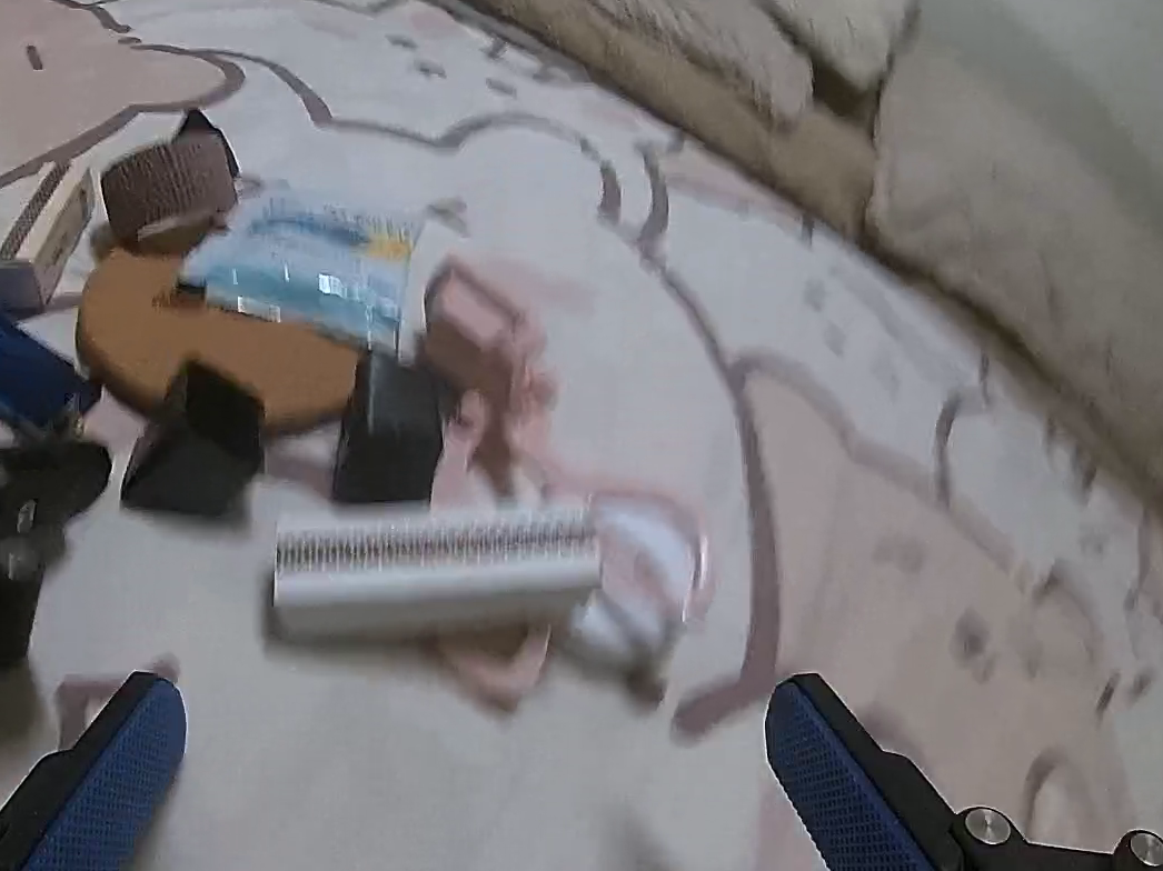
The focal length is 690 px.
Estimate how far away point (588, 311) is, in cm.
26.7
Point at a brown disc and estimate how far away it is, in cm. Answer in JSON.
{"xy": [142, 327], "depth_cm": 16.6}
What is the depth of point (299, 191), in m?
0.250
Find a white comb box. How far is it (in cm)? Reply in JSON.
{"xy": [384, 572], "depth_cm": 13.0}
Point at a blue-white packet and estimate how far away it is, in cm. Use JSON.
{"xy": [297, 257], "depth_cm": 19.8}
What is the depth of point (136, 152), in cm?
17.6
